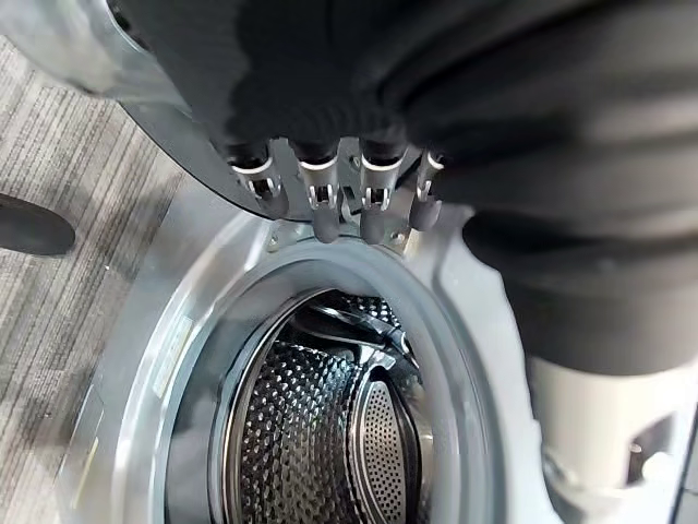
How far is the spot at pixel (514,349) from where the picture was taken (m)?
0.189

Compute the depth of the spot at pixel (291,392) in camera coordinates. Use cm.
62.0

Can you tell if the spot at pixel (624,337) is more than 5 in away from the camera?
no

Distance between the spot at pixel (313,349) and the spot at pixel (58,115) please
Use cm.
52.6

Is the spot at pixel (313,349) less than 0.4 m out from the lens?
no

